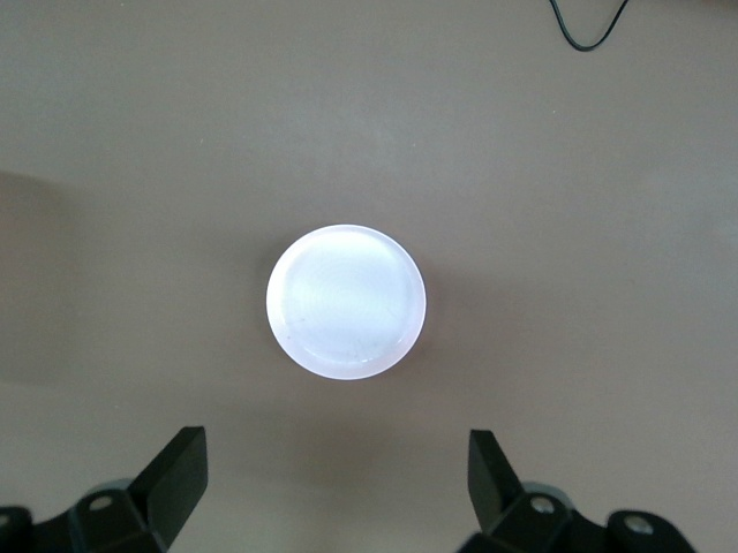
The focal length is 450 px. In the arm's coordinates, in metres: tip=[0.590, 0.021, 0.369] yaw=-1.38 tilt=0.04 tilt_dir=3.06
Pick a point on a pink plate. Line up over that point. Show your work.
Pink plate: at (346, 300)
Spot straight below the gripper: (362, 282)
Gap right in the image ~ -0.020 m
Gap up in the image ~ -0.022 m
Image right, in the arm's axes = (cos(yaw), sin(yaw)) = (cos(-1.38), sin(-1.38)) = (0.190, -0.982)
Image up, in the arm's axes = (-sin(yaw), cos(yaw)) = (0.982, 0.190)
Move = gap right * image right + gap up * image up = -0.020 * (0.190, -0.982) + (-0.022) * (0.982, 0.190) = (-0.025, 0.015) m
New position = tip + move = (0.590, 0.021) + (-0.025, 0.015) = (0.565, 0.036) m
Length of the move = sqrt((-0.025)**2 + 0.015**2) = 0.029 m
Lined up to begin with (within 0.02 m)? 0.029 >= 0.02, so no
